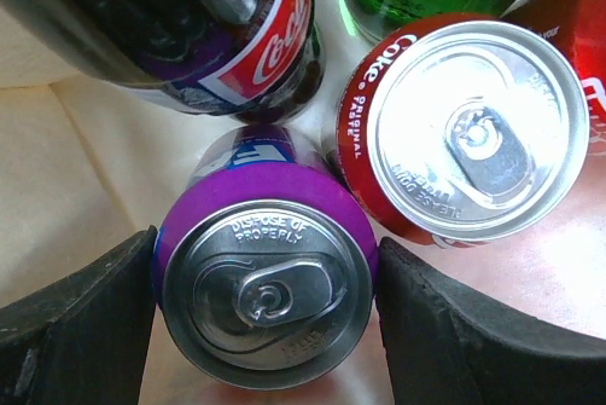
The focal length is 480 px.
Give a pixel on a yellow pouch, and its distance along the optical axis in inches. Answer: no yellow pouch in view
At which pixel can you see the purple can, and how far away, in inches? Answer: <264, 283>, 4.5 inches
